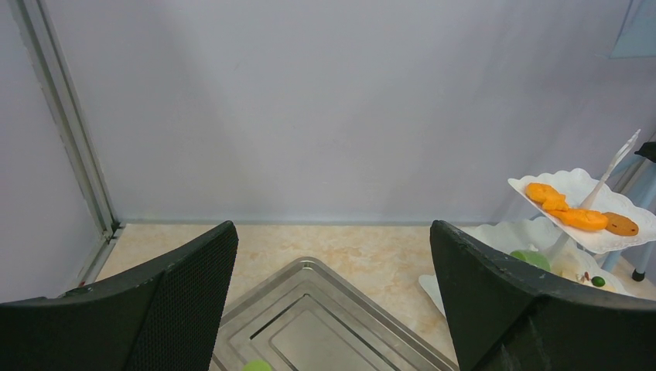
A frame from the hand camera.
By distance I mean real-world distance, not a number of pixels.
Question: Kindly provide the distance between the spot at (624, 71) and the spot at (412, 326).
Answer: Around 0.653 m, point to point.

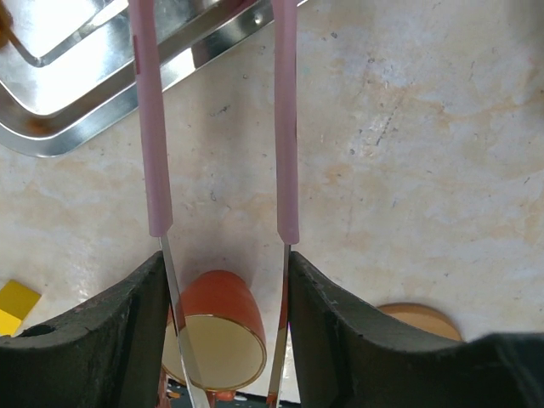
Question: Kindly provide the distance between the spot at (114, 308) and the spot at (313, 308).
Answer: Around 0.050 m, point to point.

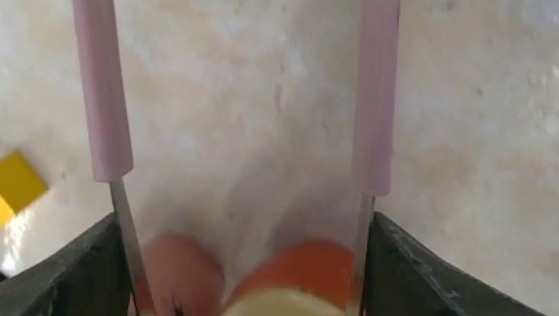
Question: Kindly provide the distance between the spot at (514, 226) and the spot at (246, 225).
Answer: Around 0.110 m, point to point.

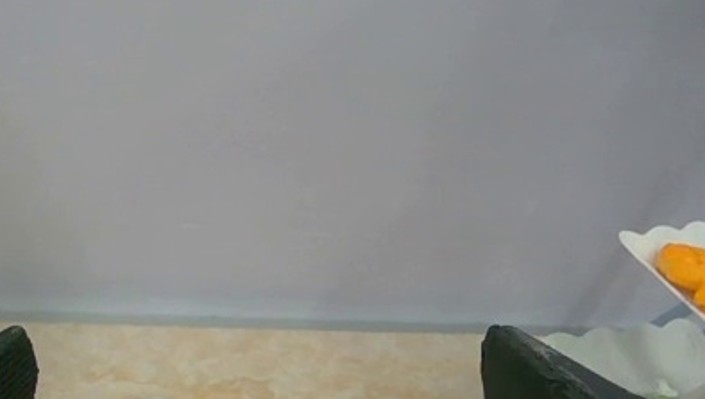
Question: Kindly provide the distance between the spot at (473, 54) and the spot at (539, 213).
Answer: Around 0.199 m, point to point.

